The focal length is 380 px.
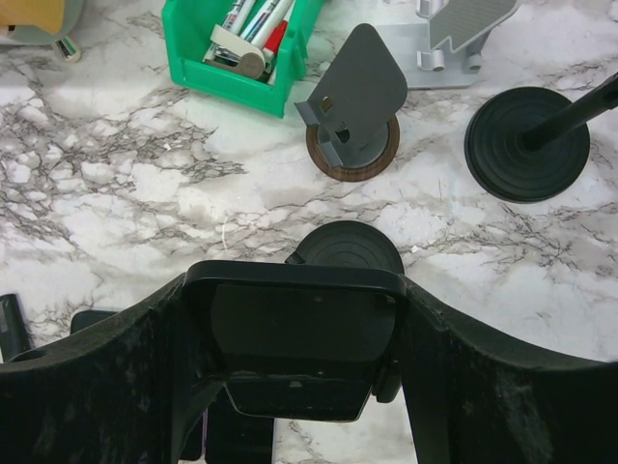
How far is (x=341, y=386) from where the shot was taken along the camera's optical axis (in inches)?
6.56

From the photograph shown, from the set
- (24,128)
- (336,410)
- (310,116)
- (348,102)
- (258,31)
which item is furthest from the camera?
(24,128)

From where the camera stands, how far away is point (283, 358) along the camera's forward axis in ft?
0.482

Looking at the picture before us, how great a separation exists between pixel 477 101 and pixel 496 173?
3.08 inches

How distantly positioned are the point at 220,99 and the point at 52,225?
0.758ft

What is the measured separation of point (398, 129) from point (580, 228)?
201mm

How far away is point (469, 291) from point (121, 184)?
379mm

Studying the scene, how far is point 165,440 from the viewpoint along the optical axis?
0.104 m

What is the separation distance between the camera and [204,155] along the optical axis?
1.310ft

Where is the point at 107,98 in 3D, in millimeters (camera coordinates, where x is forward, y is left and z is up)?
(412, 225, 150)

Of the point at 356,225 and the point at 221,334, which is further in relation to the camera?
the point at 356,225

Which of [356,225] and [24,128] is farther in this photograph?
[24,128]

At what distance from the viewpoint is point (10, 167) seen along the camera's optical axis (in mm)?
419

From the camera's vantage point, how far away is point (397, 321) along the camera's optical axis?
0.407ft

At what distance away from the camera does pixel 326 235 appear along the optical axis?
376mm

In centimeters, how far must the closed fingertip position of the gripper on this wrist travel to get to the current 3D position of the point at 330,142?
20.9

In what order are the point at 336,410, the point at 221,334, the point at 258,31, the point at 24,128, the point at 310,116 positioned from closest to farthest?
the point at 221,334 < the point at 336,410 < the point at 310,116 < the point at 258,31 < the point at 24,128

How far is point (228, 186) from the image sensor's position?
1.297ft

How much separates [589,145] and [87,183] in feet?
1.674

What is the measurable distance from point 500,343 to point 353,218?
306 mm

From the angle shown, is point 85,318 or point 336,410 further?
point 85,318

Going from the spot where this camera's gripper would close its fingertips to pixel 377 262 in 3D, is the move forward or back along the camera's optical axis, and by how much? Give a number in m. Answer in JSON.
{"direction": "forward", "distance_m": 0.215}

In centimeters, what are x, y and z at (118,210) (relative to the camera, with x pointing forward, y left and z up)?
(40.5, 20.8, 2.6)

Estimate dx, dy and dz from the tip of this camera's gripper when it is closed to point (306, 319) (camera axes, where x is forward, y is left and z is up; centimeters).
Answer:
(-2.5, -0.4, -0.8)

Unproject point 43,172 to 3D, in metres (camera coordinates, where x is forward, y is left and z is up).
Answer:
(0.415, 0.297, 0.069)

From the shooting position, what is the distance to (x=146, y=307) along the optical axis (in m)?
0.105

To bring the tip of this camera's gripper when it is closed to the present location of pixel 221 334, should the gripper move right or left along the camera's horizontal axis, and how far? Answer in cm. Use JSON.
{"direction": "left", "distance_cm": 2.6}
